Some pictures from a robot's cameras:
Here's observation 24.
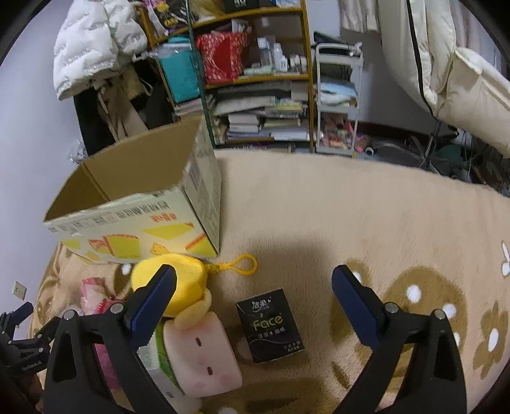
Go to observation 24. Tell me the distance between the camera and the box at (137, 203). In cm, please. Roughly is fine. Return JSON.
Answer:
{"value_cm": 15}
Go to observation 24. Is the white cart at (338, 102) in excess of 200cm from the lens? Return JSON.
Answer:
{"value": false}
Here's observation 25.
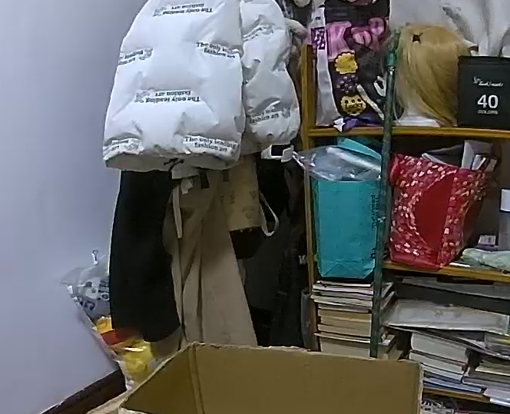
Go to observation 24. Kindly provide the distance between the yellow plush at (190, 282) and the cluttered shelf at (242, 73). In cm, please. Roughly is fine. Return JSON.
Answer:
{"value_cm": 91}
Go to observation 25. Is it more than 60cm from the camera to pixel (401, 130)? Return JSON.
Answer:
{"value": true}
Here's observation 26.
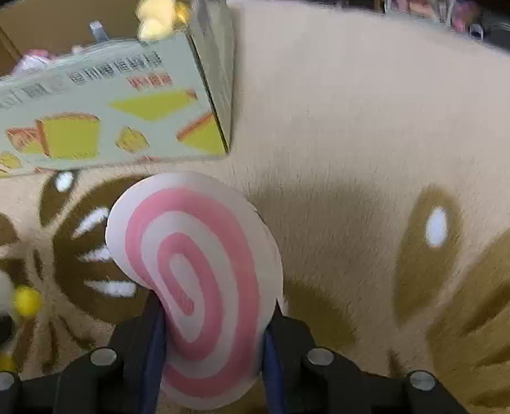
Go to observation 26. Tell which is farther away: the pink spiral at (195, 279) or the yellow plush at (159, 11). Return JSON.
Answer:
{"value": "yellow plush"}
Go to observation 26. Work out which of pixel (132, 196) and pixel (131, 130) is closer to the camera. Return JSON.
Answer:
{"value": "pixel (132, 196)"}
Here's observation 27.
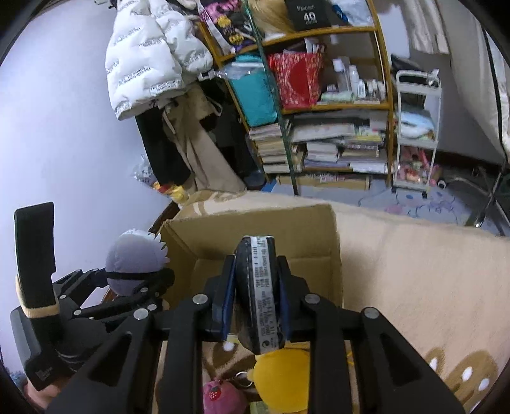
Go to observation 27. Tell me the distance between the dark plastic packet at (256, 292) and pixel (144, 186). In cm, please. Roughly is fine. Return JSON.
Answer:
{"value_cm": 123}
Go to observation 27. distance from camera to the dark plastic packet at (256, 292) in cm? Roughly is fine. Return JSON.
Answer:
{"value_cm": 9}
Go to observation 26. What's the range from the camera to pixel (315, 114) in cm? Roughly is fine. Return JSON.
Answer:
{"value_cm": 26}
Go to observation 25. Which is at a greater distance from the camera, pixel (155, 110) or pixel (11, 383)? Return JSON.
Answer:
{"value": "pixel (11, 383)"}
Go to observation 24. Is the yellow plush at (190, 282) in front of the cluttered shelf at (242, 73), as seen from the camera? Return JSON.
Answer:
{"value": true}
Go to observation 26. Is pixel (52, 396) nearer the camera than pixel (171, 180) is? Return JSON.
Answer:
{"value": true}
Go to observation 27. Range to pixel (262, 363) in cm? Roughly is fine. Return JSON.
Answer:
{"value_cm": 17}
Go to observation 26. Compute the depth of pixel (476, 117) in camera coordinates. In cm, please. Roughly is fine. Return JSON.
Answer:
{"value_cm": 24}
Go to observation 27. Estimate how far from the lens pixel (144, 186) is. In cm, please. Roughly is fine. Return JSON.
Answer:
{"value_cm": 109}
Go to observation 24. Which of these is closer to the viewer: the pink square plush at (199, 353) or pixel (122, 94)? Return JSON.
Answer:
{"value": "pink square plush at (199, 353)"}
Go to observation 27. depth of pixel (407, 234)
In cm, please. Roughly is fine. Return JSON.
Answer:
{"value_cm": 25}
